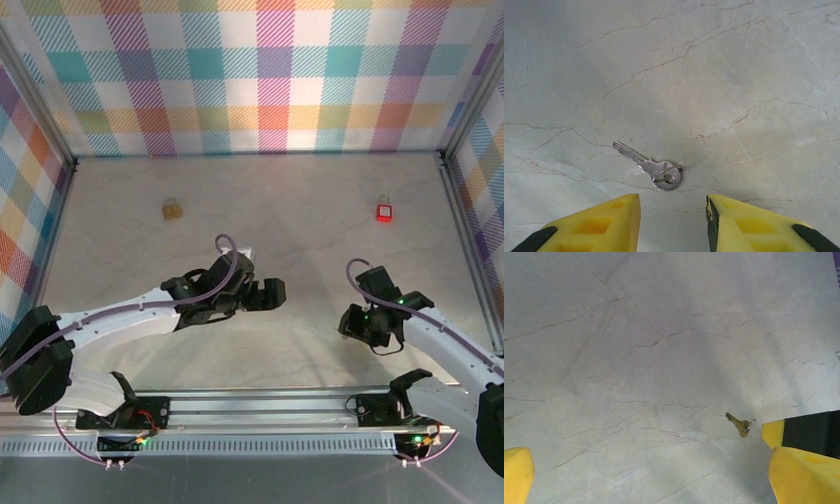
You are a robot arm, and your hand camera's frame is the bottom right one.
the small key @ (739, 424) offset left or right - 104 millimeters to the right
